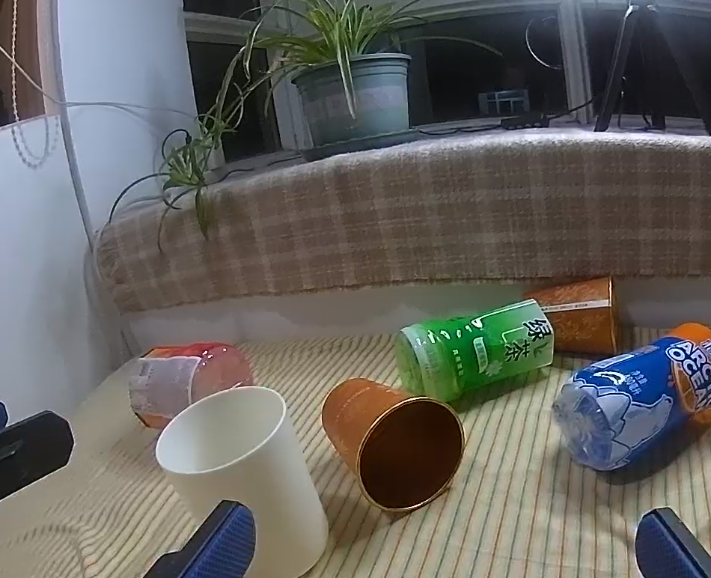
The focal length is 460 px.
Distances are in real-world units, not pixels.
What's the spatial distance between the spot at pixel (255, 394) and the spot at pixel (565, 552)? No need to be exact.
about 19 cm
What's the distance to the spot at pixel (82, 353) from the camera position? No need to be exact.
about 63 cm
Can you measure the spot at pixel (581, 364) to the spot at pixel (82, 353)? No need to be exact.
about 69 cm
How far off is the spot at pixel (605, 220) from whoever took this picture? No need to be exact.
about 38 cm
